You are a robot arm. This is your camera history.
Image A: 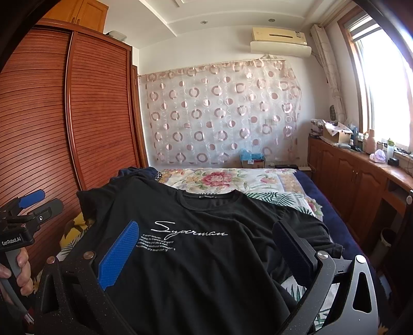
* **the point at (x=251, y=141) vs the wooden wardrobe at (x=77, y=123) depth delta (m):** 1.32
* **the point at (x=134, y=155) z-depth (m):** 1.42
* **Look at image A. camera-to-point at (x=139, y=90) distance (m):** 2.12
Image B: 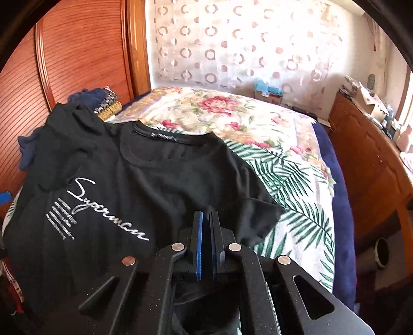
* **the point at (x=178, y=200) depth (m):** 0.22
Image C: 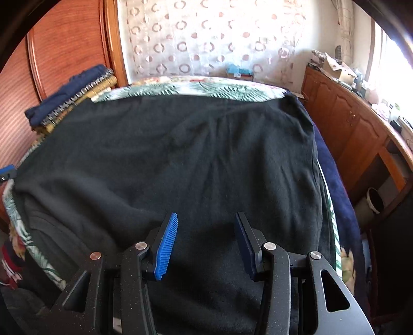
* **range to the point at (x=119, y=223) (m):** 0.12
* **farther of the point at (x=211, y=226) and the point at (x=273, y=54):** point at (x=273, y=54)
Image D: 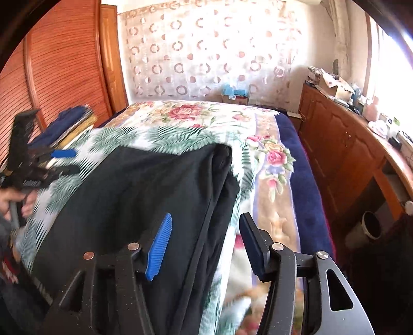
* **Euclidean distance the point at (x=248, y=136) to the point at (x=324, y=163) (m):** 0.88
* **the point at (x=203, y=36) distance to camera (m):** 1.34
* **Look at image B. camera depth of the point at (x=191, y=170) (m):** 0.26
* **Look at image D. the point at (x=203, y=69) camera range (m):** 1.63
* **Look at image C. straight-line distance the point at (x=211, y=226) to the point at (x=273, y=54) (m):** 2.06
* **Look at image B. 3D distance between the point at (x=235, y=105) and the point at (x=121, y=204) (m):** 1.02
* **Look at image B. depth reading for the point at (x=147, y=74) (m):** 1.84
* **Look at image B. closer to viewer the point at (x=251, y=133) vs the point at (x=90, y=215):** point at (x=90, y=215)
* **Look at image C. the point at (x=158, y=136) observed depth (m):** 0.20
